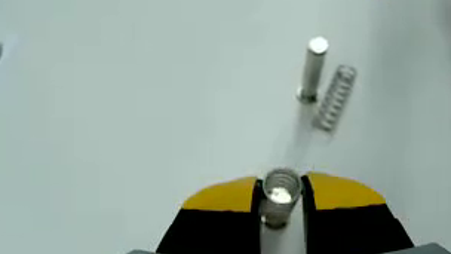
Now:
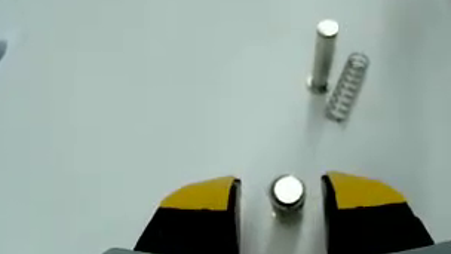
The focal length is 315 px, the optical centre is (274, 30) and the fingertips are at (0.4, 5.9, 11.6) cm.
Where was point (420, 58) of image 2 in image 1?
[406, 71]
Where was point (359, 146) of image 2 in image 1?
[346, 153]
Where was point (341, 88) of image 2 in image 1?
[330, 99]
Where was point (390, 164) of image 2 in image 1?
[375, 171]
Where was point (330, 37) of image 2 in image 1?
[320, 54]
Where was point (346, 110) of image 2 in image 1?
[334, 120]
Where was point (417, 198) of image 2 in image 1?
[397, 200]
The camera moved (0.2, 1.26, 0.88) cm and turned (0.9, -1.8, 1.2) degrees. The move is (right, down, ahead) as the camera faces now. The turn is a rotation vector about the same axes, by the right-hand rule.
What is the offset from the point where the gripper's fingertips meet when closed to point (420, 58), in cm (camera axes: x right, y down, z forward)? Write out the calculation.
Same point in image 1: (406, 71)
Lens distortion: significant, but it mostly cancels in the depth
Without the rotation = (406, 71) rotated by (-0.9, 1.8, -1.2) degrees = (419, 74)
Shift in y = 74 - 58 = 16 px
Pixels from centre = 74 - 30 = 44 px
Depth = (focal length * move down - pixels from centre * move ahead) / shift = (315 * 1.26 - 44 * 0.88) / 16 = (396.9 - 38.72) / 16 = 358.18 / 16 = 22.4 cm
Right of the camera: about 11.3 cm
Down from the camera: about 2.2 cm
From the fingertips = (right, down, depth) - fingertips = (11.3, 2.2, 22.4) - (0.4, 5.9, 11.6) = (10.9, -3.7, 10.8) cm
Between the fingers? no
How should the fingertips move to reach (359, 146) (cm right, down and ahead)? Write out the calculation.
Same point in image 1: (346, 153)
Lens distortion: too large to triangulate
Depth by eye: about 18.6 cm
Right of the camera: about 5.4 cm
Down from the camera: about 7.4 cm
From the fingertips = (right, down, depth) - fingertips = (5.4, 7.4, 18.6) - (0.4, 5.9, 11.6) = (5.0, 1.5, 7.0) cm
Between the fingers? no
